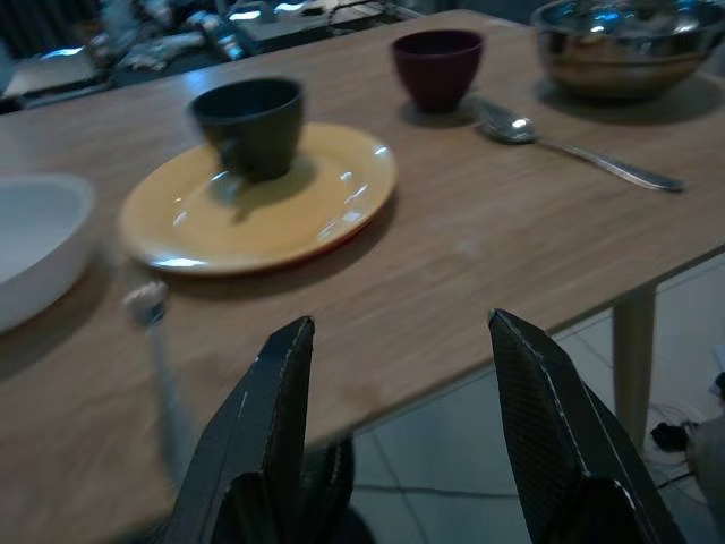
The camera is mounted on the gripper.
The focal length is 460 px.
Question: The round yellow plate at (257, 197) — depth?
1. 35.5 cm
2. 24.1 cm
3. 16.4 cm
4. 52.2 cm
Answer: 1. 35.5 cm

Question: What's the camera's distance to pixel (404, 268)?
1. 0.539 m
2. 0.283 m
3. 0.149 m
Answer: 2. 0.283 m

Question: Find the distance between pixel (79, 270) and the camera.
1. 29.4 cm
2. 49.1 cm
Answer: 1. 29.4 cm

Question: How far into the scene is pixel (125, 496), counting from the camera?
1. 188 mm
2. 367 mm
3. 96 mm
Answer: 1. 188 mm

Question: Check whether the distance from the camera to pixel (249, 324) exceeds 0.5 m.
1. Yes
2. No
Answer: 2. No

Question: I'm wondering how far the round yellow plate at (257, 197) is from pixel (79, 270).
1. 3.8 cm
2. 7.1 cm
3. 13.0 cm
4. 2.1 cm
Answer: 3. 13.0 cm

